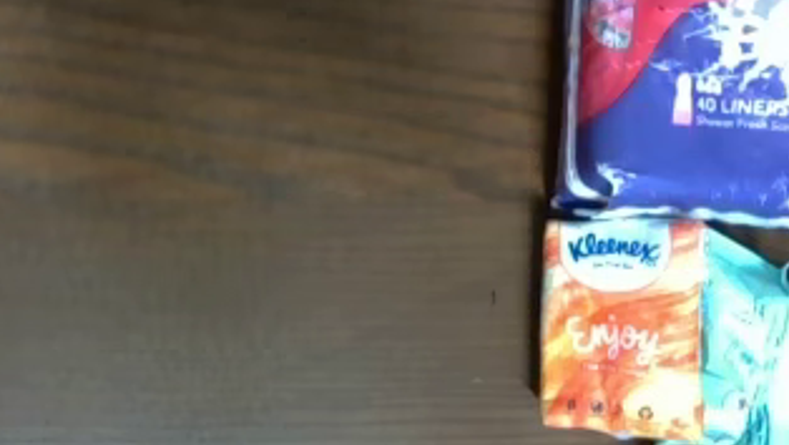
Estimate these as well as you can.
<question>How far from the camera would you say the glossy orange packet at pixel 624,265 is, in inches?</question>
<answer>That's 11.0 in.</answer>
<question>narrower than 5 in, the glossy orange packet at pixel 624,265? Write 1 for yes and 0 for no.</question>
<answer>1</answer>
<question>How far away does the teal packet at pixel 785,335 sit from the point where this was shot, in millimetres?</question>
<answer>285 mm, roughly.</answer>
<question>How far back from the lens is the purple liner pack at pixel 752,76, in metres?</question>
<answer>0.264 m from the camera.</answer>
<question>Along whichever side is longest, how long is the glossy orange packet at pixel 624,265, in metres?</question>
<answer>It's 0.074 m long.</answer>
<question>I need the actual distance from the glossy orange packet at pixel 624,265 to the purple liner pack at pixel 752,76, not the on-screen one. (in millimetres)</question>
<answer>They're about 73 mm apart.</answer>
